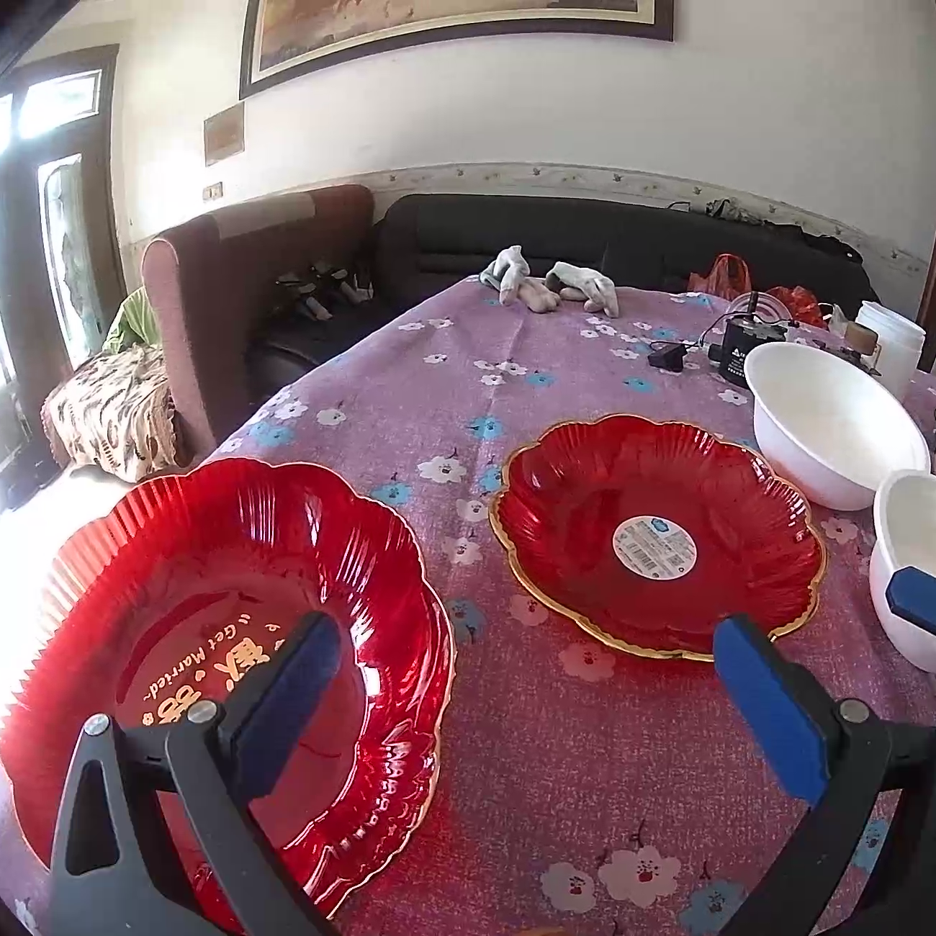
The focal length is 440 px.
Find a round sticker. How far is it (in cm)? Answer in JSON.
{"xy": [656, 537], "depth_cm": 21.9}
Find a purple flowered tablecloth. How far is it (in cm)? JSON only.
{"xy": [566, 757], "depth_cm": 13.3}
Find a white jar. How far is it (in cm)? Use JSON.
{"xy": [890, 346], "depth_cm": 31.4}
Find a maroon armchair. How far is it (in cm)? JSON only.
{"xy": [255, 296], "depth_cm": 101.9}
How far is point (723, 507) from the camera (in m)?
0.231
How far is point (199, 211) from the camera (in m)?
1.545
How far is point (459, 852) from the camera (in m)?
0.103
